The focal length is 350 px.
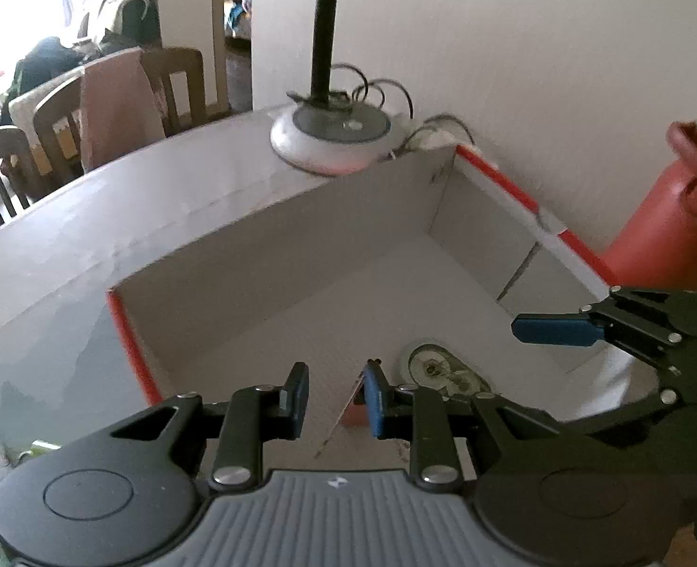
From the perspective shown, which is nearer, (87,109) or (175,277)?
(175,277)

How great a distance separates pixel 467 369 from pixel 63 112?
896 mm

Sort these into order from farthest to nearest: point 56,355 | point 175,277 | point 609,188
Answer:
point 609,188
point 56,355
point 175,277

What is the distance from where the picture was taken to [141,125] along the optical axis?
69.0 centimetres

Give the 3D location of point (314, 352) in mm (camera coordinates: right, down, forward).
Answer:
(-24, 50, 251)

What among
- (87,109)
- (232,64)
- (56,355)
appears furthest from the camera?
(232,64)

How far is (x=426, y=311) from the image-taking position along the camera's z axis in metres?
0.28

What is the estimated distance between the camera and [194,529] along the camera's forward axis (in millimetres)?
44

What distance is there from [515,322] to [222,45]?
2048 millimetres

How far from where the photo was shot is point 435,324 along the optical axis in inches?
10.95

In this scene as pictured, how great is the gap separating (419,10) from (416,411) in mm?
581

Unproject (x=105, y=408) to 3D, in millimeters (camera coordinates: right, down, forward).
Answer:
(-177, 92, 202)

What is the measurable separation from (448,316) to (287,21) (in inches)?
29.78

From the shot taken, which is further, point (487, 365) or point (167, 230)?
point (167, 230)

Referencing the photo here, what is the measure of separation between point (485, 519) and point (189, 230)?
33.1 cm

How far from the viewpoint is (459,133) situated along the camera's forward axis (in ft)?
1.65

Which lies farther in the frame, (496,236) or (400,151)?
(400,151)

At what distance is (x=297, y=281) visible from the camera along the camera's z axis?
254mm

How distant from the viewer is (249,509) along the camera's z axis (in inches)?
1.97

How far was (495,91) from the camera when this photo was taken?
1.390 ft

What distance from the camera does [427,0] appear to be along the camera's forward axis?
1.326 feet

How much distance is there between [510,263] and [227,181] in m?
0.29

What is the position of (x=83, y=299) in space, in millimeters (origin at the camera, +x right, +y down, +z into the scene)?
(-235, 14, 250)
